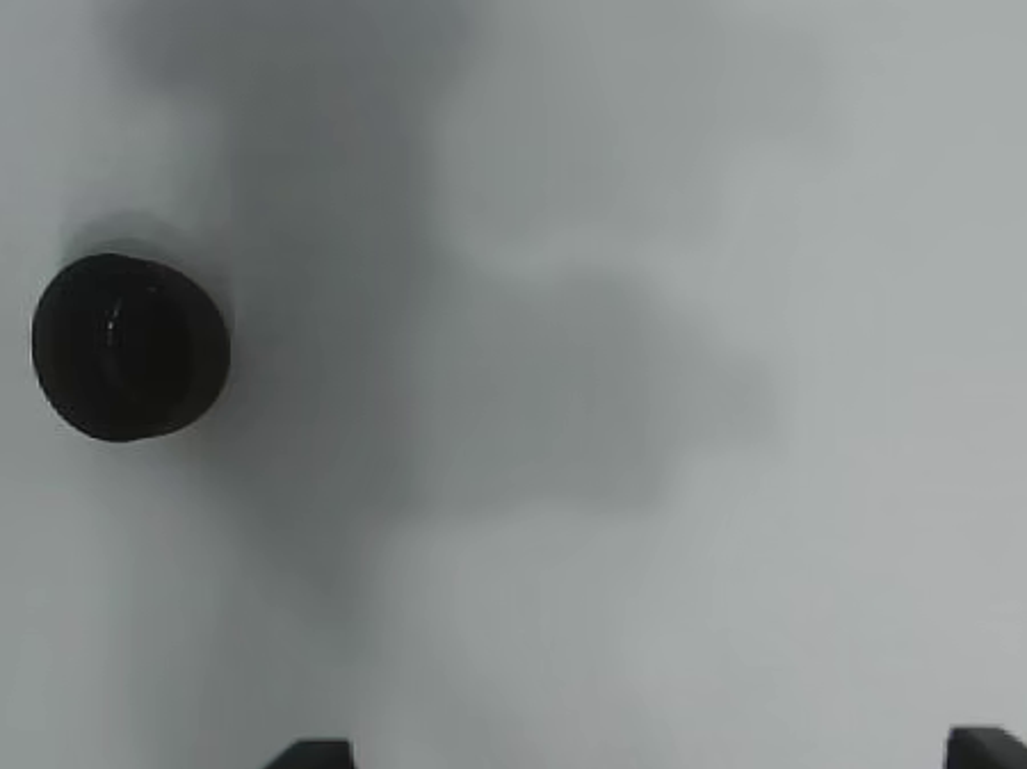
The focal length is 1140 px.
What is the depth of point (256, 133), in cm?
32.9
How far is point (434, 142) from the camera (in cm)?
32.0
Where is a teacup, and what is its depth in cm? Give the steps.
Pixel: (131, 345)
Edges: (131, 256), (131, 441)
Apparent size = 441 - 256 = 185 px
Physical size ≈ 5.0 cm
Distance = focal length × physical size / apparent size = 1140 × 5.0 / 185 = 30.8 cm
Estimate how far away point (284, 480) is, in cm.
33.8
